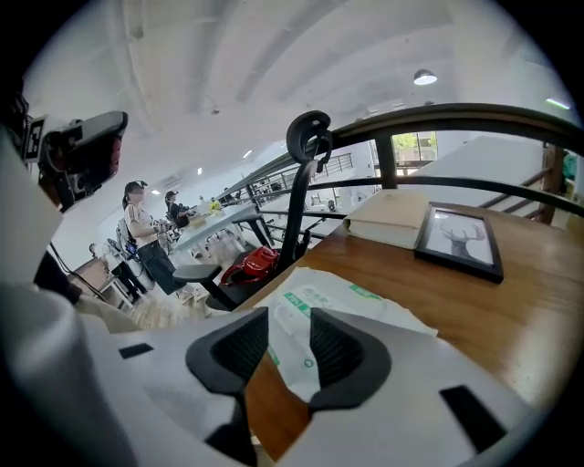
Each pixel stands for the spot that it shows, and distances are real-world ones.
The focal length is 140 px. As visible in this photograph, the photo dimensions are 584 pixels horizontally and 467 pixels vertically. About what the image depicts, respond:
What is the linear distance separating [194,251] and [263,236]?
2806 millimetres

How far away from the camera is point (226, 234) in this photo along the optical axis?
3.342 metres

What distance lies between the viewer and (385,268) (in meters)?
0.189

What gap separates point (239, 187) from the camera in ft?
5.539

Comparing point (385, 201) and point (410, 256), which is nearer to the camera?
point (410, 256)

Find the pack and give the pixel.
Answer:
(351,306)

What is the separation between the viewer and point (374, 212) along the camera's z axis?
269mm

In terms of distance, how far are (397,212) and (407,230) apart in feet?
0.190

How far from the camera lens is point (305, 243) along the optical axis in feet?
2.127

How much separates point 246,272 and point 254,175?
0.893 metres

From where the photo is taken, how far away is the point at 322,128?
0.361 metres

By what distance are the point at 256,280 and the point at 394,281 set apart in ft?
2.173

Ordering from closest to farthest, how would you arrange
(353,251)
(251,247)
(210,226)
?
(353,251) < (210,226) < (251,247)

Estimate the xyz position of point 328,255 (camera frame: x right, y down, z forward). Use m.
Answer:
(0.071, 0.036, 0.265)

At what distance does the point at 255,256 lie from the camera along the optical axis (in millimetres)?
796

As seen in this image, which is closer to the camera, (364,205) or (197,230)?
(364,205)

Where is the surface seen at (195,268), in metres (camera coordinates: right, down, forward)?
(-0.384, 0.124, 0.478)

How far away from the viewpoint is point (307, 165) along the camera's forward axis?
11.80 inches
